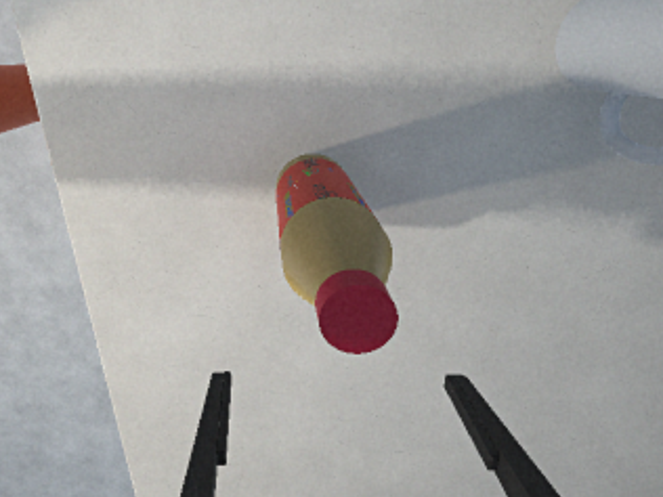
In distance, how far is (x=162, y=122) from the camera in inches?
11.94

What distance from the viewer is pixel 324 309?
0.183 metres

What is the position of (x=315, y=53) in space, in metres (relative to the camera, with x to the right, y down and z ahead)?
(-0.013, -0.134, 0.301)

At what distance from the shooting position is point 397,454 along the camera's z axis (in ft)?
1.490

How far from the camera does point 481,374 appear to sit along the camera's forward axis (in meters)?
0.429

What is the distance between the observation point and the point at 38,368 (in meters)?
1.180

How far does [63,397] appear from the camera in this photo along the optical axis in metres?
1.229

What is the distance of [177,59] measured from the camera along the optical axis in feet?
0.942

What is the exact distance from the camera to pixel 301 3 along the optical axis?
286 millimetres
